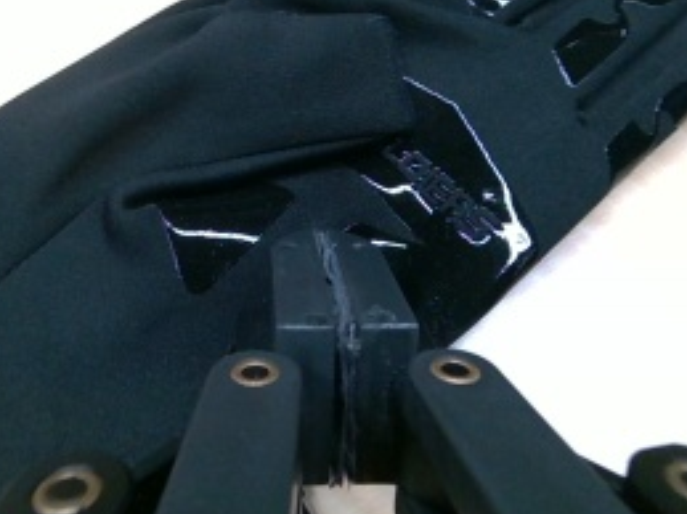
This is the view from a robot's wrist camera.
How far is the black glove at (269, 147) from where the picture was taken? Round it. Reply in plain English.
It's about 11 cm away.
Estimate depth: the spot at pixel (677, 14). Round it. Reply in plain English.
I'd estimate 14 cm.
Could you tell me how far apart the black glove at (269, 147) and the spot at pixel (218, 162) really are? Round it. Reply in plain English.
roughly 1 cm
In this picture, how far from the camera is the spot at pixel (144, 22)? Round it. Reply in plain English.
Somewhere near 14 cm.
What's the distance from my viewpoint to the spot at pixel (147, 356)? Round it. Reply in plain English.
Maybe 9 cm.
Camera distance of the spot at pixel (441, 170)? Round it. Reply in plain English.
Around 11 cm.
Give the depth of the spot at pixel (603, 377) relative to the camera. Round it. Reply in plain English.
It's about 12 cm away.
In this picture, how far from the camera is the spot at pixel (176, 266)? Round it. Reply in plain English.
Maybe 10 cm.
